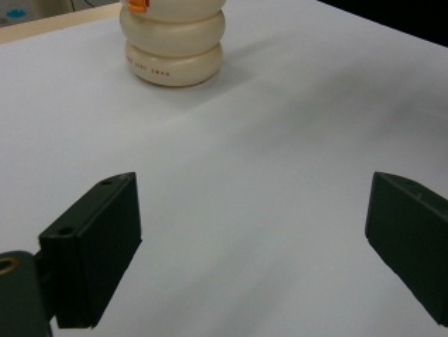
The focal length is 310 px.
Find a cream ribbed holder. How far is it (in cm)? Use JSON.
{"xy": [172, 27], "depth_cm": 26.6}
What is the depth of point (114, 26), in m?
0.404
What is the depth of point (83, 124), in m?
0.265
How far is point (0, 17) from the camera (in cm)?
174.6
